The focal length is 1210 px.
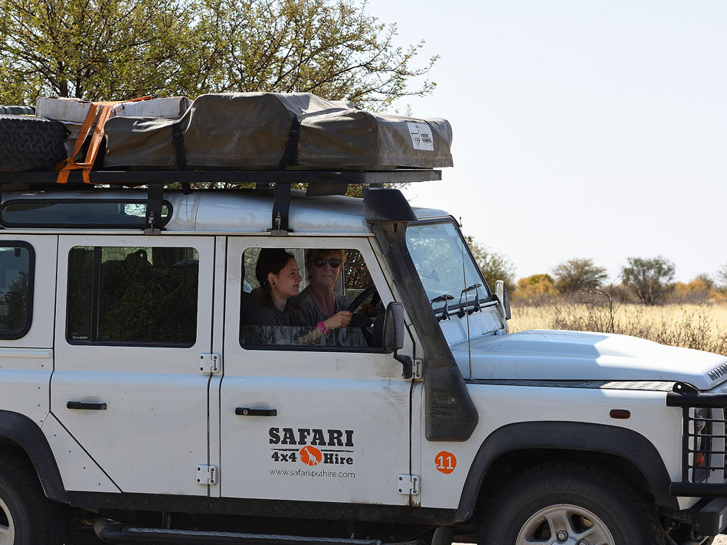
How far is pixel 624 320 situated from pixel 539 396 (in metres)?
14.9

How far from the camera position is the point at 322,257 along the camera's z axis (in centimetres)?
603

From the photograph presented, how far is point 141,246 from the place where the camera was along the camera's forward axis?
6.09 meters

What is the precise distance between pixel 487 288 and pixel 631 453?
1.63m

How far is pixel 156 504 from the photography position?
604 centimetres

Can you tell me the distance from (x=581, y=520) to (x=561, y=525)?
94 millimetres

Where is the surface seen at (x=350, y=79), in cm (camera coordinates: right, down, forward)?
(-17, -251, 1597)

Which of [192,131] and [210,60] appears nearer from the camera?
[192,131]

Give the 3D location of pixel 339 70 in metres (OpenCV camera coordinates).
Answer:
(-0.31, -2.62, 15.86)

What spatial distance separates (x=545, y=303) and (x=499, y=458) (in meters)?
28.6

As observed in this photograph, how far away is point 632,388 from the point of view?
18.2 ft

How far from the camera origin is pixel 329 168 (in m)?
5.89

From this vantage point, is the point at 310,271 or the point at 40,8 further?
the point at 40,8

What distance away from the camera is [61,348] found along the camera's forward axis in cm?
614

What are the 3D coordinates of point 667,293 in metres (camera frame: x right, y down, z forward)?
(9.85, 0.69, 39.97)

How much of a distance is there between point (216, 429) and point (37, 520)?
1142mm

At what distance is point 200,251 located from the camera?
19.8ft

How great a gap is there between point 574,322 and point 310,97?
14463 mm

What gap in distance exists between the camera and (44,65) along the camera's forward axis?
14.6 m

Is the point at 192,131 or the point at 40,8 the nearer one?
the point at 192,131

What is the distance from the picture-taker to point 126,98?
576 inches
